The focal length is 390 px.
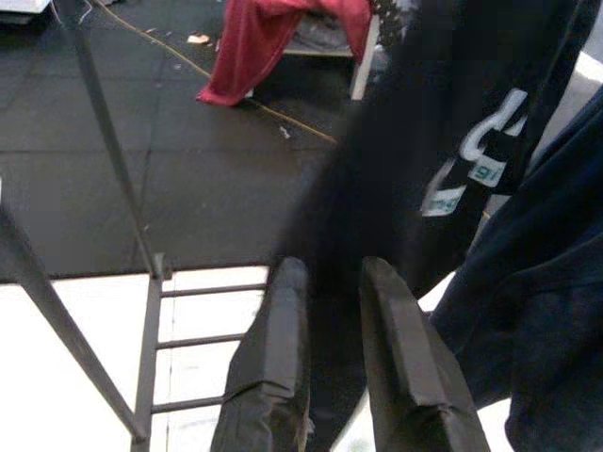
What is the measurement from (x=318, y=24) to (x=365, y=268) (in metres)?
1.412

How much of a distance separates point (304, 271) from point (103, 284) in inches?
35.49

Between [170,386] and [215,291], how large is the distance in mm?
220

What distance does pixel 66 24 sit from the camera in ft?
1.771

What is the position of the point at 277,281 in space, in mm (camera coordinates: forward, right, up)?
(89, -7, -13)

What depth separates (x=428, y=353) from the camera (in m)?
0.066

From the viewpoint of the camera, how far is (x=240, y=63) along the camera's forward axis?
125.1 centimetres

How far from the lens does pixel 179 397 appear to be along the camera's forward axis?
29.37 inches

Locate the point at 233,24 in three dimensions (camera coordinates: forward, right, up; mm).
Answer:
(1216, -233, 639)

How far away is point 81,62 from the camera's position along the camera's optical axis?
1.846ft

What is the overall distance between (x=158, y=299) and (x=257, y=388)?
860 mm

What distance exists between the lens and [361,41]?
3.858 feet

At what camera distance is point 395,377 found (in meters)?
0.064

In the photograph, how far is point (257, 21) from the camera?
1.121 metres

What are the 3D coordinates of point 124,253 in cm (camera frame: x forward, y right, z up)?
(90.9, -43.4, -7.2)

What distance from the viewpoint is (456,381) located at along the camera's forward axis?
64 mm
